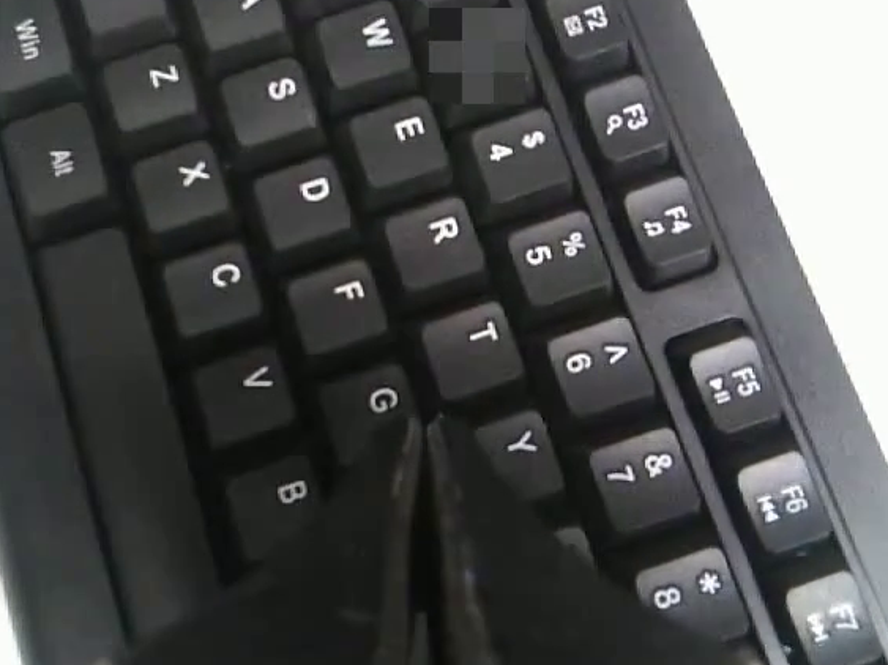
What's the lateral misalignment of the keyboard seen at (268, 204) relative to the jaws? 2.6 cm left
How much approach distance remains between the fingertips and the keyboard? Approximately 3.0 cm
